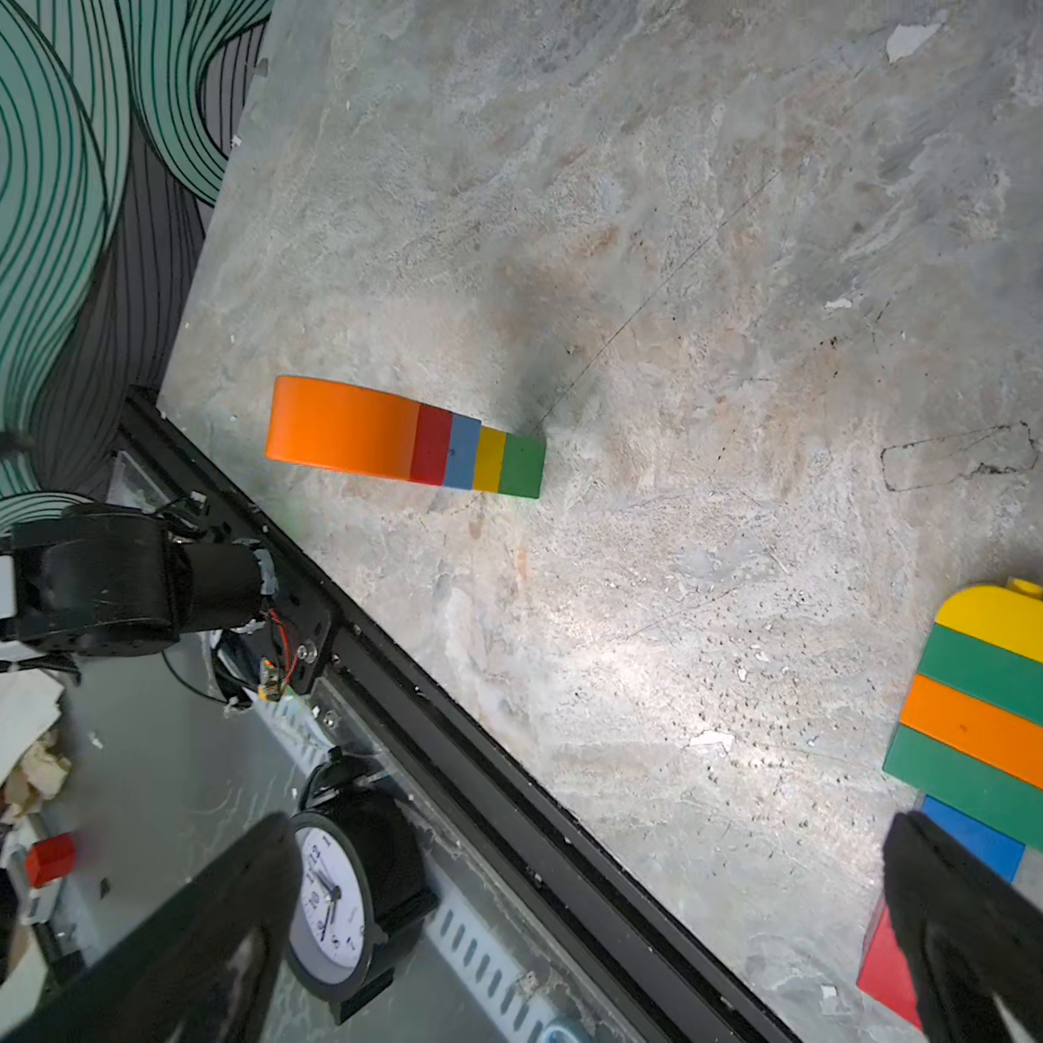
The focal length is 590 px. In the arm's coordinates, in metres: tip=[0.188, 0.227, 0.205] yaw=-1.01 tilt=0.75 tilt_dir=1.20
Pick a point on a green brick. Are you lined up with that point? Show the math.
Green brick: at (980, 791)
Spot straight below the gripper: (801, 681)
Offset right in the image ≈ 0.065 m
Offset up in the image ≈ -0.028 m
Image right, in the arm's axes = (cos(yaw), sin(yaw)) = (cos(-1.01), sin(-1.01)) = (0.532, -0.847)
Image up, in the arm's axes = (-sin(yaw), cos(yaw)) = (0.847, 0.532)
Move = offset right * image right + offset up * image up = 0.065 * (0.532, -0.847) + (-0.028) * (0.847, 0.532) = (0.011, -0.070) m
Goal = tip + move = (0.188, 0.227) + (0.011, -0.070) = (0.199, 0.157) m
Distance to move = sqrt(0.011^2 + (-0.070)^2) = 0.071 m
Lined up (within 0.02 m)? 0.071 >= 0.02, so no
